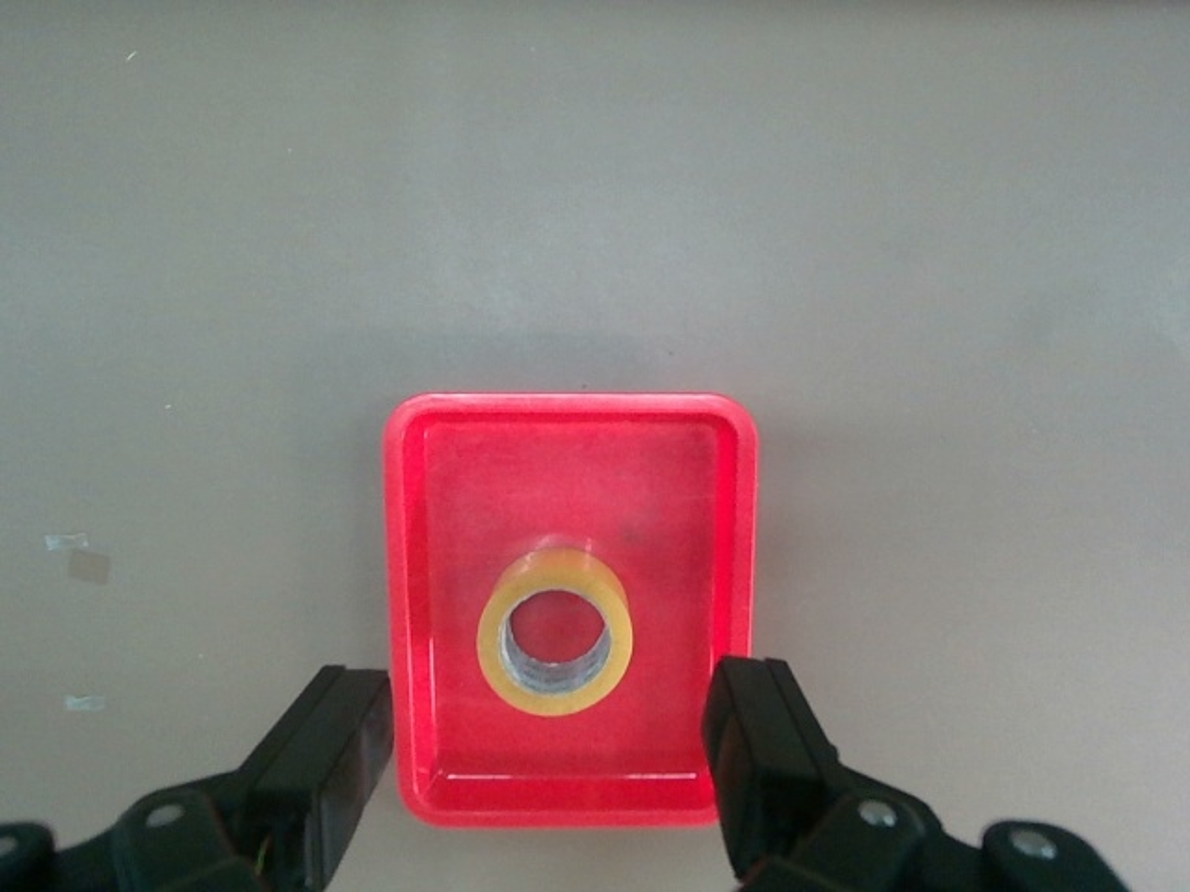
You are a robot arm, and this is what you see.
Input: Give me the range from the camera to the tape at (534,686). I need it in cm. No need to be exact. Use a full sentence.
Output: The z-distance from the camera to the tape at (534,686) is 52 cm.
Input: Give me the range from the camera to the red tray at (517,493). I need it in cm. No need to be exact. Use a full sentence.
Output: The z-distance from the camera to the red tray at (517,493) is 54 cm.
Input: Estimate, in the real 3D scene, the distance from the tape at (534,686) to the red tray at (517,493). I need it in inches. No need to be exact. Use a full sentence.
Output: From the tape at (534,686) to the red tray at (517,493) it is 6 in.
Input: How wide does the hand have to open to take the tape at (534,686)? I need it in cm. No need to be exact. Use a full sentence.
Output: The true width of the tape at (534,686) is 11 cm.
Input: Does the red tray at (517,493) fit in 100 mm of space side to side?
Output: No
